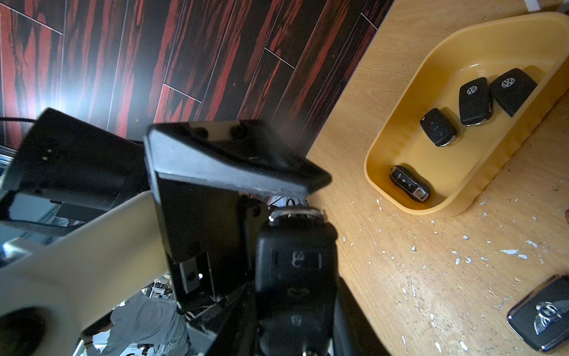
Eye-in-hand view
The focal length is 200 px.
Needed: the hand-frame displacement taking the fingertips to the black car key located at (295, 264). I need it in inches.

0.1 to the right, 1.0 up, 0.4 back

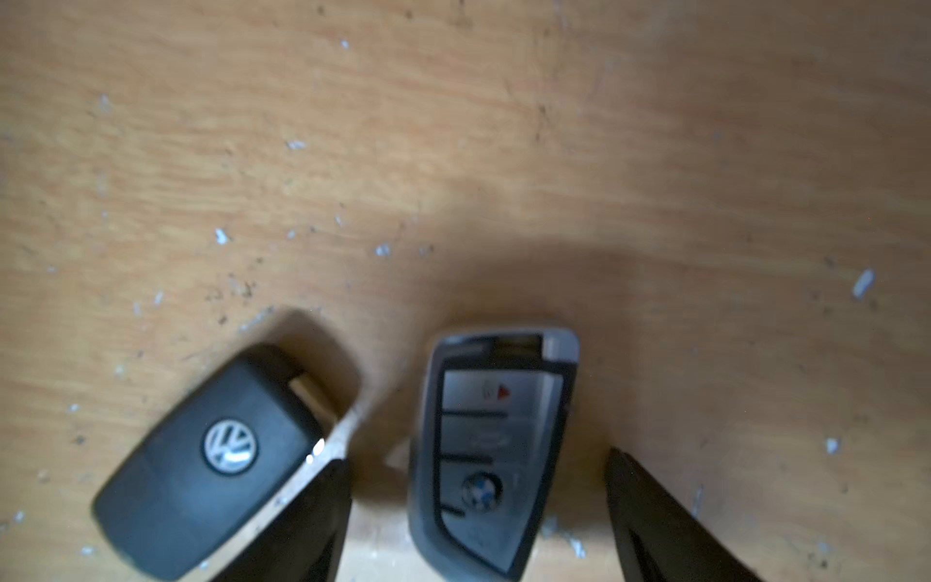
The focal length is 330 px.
Needed: the hand-frame displacement taking the fingertips to the black key located at (212, 464). I need it in inches.

2.6 to the left, 0.6 up, 0.4 back

